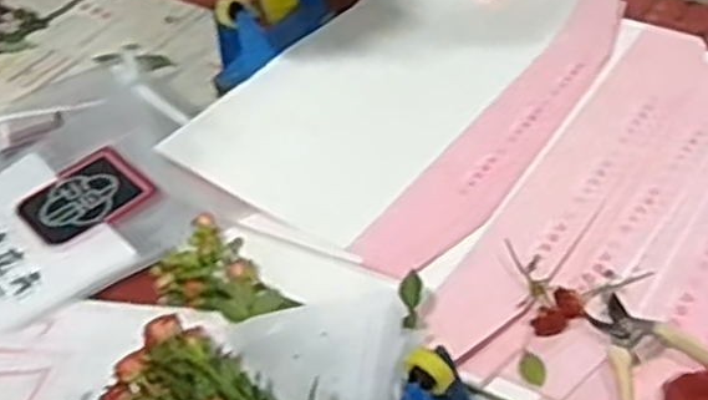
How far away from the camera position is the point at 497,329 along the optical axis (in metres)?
0.83

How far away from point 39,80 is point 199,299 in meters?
0.56

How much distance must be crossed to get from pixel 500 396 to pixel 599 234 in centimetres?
22.6

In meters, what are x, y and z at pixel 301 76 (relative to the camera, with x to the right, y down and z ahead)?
(-0.065, -0.167, 1.220)

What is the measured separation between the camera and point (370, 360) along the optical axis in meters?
0.80

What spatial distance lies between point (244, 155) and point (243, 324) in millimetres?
331

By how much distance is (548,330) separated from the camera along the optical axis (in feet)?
2.66

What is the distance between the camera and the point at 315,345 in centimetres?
84.6

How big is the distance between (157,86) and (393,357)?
0.63m

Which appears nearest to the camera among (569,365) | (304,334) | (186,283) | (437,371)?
(437,371)

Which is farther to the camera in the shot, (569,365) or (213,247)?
(213,247)

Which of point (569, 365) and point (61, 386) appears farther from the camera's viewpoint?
point (61, 386)

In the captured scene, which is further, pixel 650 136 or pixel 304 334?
pixel 650 136

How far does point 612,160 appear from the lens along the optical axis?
957 mm

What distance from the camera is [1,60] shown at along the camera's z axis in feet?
4.64

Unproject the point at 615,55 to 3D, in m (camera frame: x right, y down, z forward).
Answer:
(0.338, -0.187, 1.077)

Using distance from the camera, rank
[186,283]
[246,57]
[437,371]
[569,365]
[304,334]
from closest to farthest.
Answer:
1. [437,371]
2. [569,365]
3. [304,334]
4. [186,283]
5. [246,57]

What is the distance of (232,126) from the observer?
117.1cm

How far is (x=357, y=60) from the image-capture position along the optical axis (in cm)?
124.4

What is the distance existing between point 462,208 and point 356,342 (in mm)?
210

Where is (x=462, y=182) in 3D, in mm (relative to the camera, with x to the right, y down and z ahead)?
(128, -20, 992)

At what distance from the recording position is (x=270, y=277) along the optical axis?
94.6 centimetres

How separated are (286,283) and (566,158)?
34.1 centimetres
